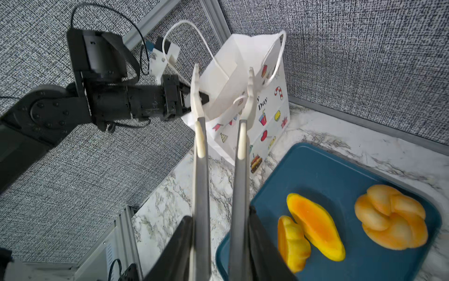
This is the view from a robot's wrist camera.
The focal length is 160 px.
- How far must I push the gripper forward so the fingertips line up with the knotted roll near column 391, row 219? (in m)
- 0.125 m forward.
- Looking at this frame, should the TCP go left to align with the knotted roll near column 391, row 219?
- no
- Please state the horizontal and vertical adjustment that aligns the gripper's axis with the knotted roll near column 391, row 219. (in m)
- 0.300 m right, 0.154 m down.
